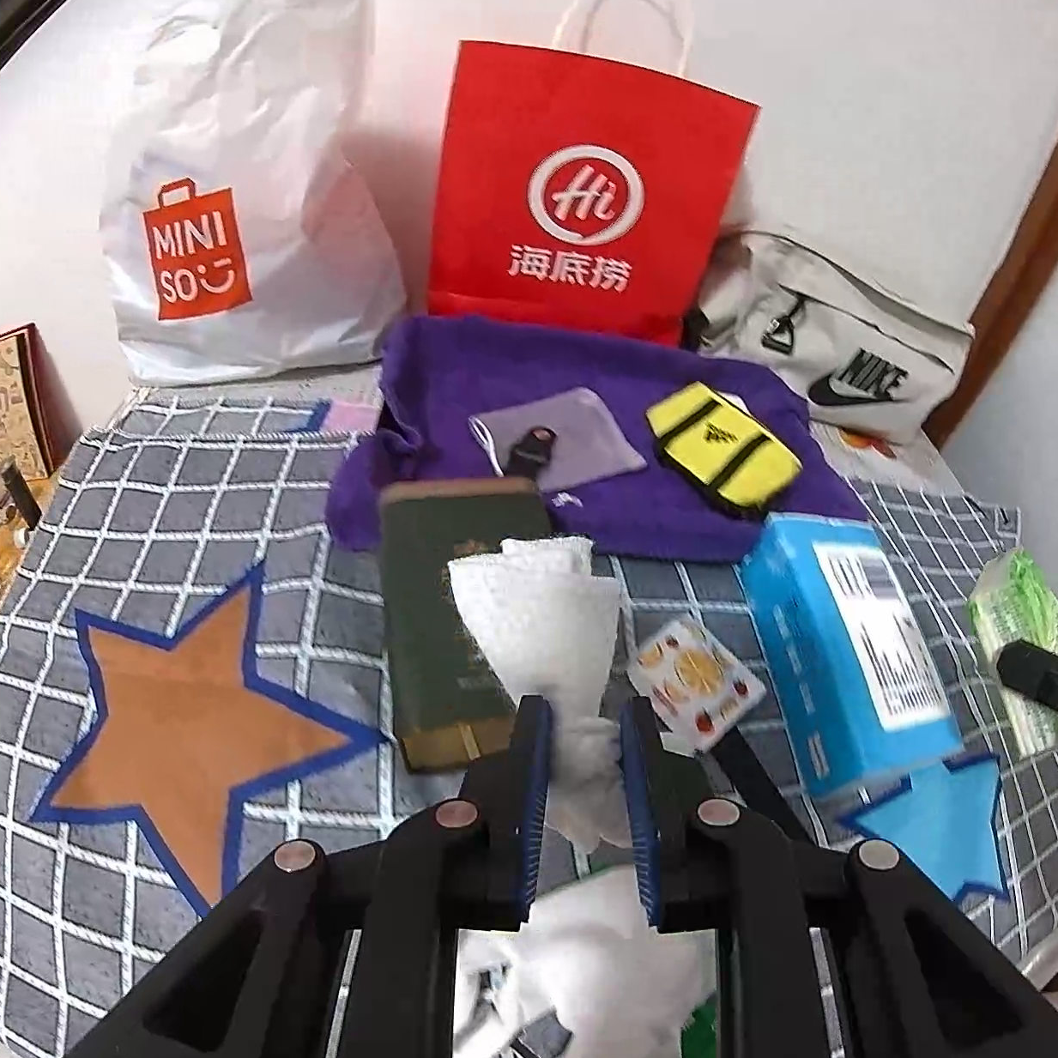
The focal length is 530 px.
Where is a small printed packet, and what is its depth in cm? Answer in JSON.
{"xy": [695, 679], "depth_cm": 27.2}
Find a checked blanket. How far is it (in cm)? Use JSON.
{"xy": [189, 498], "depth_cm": 26.6}
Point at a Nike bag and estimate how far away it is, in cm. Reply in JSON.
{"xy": [849, 353], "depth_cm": 43.2}
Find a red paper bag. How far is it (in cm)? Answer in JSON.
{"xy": [583, 190], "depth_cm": 31.8}
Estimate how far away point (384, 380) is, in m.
0.316
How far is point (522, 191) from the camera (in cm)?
31.6
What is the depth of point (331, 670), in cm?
22.8
